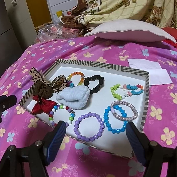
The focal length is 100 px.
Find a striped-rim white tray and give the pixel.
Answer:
(147, 92)

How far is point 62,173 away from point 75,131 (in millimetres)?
101

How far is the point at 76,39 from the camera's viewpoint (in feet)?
2.003

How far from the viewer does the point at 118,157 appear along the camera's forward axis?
154 millimetres

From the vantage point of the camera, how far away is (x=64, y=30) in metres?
0.769

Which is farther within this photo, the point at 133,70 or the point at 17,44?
the point at 17,44

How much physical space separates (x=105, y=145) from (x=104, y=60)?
30.3 cm

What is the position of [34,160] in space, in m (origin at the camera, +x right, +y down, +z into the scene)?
(-0.039, 0.049, 0.051)

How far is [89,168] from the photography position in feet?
0.491

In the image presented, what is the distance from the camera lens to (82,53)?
424 millimetres

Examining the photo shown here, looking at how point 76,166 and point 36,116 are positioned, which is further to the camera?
point 36,116

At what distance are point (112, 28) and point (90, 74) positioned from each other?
0.239 meters

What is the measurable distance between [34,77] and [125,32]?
1.278 ft

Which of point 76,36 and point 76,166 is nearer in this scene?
point 76,166

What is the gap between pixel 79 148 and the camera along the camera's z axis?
183 millimetres

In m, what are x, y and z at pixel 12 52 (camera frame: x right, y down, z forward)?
(-1.046, -0.507, 1.050)

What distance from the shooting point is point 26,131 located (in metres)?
0.231

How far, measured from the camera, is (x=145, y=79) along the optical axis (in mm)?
264
